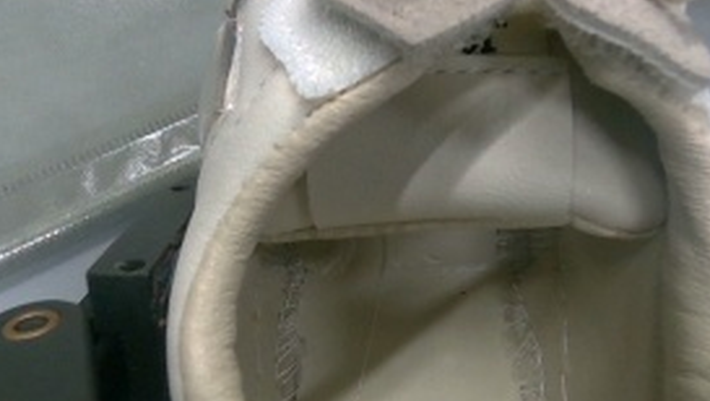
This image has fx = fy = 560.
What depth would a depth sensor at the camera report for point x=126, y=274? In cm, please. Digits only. 7.2
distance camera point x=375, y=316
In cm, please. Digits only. 10.3
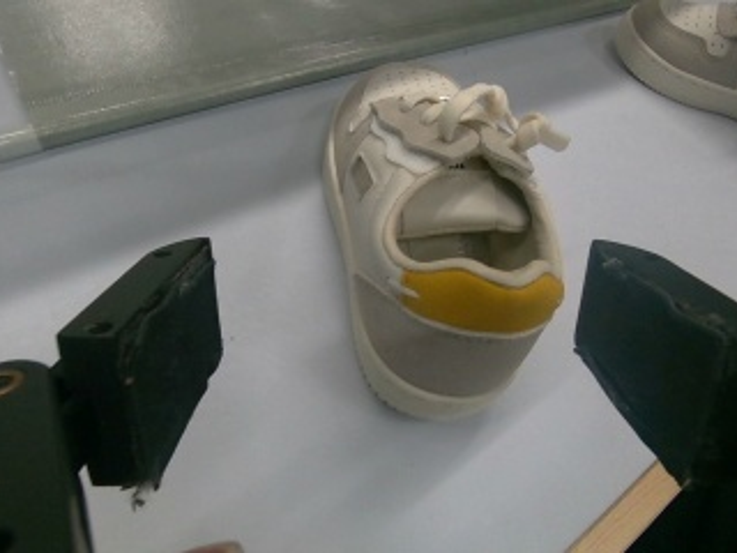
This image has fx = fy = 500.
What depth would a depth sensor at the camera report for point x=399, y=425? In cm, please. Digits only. 17.8
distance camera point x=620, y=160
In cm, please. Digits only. 28.1
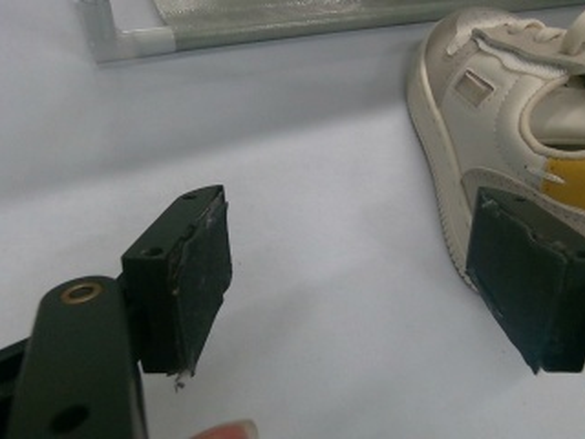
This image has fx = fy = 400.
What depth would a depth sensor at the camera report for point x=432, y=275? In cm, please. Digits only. 15.2
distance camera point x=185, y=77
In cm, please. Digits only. 18.5
